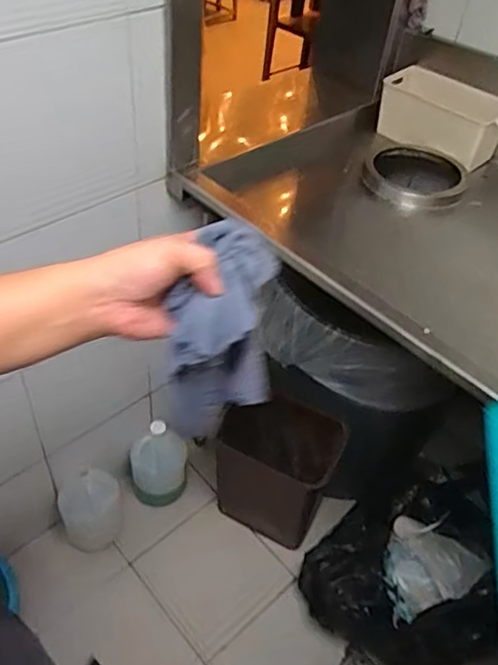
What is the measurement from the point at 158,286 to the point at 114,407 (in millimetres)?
1084

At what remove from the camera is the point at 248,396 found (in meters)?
0.55

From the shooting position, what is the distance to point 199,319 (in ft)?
1.53

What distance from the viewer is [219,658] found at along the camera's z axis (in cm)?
140.9

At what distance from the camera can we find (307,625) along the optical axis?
1463 millimetres

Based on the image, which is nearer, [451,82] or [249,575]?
[451,82]

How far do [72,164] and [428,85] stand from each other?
0.88 meters

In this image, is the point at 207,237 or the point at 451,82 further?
the point at 451,82

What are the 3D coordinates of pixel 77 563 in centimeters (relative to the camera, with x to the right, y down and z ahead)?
(-45.4, 60.5, 151.1)

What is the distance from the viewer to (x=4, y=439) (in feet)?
3.73

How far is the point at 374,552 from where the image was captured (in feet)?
4.88

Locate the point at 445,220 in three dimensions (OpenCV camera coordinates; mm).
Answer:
(403, -233, 1217)

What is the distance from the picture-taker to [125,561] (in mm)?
1522

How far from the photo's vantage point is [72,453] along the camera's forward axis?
1.42 meters

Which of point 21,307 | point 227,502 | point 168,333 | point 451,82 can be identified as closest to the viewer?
point 21,307

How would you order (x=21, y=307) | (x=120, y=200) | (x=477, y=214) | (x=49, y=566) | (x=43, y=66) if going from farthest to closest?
(x=49, y=566), (x=477, y=214), (x=120, y=200), (x=43, y=66), (x=21, y=307)

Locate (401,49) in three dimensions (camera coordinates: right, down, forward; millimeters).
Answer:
(372, -697, 1439)

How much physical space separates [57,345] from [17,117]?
55.7 cm

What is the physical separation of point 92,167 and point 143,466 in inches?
31.88

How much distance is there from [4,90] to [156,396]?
0.88 metres

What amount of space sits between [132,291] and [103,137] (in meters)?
0.62

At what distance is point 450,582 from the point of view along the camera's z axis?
1391 millimetres

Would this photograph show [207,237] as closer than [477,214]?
Yes
